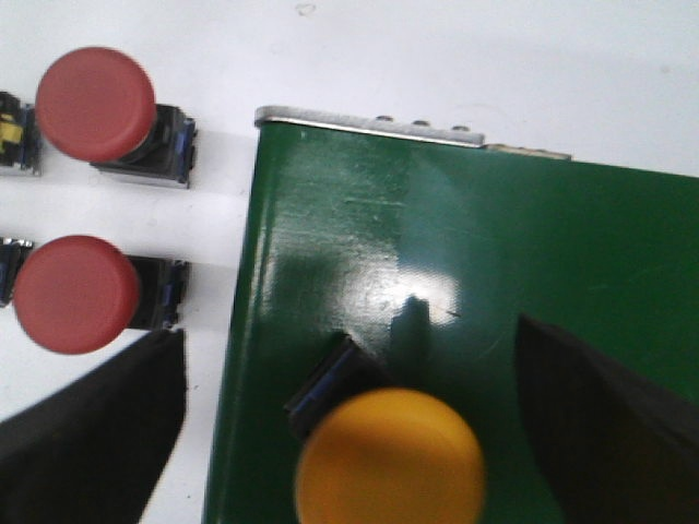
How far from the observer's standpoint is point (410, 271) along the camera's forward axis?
0.601ft

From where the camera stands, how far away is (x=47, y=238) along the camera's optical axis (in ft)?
0.80

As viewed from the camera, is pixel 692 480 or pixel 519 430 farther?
pixel 519 430

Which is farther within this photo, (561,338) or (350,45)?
(350,45)

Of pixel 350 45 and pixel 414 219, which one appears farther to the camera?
pixel 350 45

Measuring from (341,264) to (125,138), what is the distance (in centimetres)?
8.2

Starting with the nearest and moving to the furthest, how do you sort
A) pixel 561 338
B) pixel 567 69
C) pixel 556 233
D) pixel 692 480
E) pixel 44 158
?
pixel 692 480 → pixel 561 338 → pixel 556 233 → pixel 44 158 → pixel 567 69

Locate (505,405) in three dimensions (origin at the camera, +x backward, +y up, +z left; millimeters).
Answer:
(-182, -57, -52)

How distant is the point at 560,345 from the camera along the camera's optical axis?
10.0 cm

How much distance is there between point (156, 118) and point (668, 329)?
0.20 m

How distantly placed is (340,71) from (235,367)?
151 millimetres

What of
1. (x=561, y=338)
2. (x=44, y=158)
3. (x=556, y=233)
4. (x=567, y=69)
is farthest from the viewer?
(x=567, y=69)

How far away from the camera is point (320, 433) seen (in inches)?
5.16

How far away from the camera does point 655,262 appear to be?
0.19 meters

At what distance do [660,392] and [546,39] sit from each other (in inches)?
8.98

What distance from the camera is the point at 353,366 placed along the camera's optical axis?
0.17 m

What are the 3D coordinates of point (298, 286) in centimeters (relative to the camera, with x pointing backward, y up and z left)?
(-18.1, -1.6, 1.8)

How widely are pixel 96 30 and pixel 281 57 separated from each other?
0.09 m

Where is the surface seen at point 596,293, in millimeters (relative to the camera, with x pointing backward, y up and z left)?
(-187, -19, -85)

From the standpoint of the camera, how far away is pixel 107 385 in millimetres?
83

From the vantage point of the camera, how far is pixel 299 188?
183mm

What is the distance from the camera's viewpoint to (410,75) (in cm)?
26.1

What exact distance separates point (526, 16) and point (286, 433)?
0.22 meters
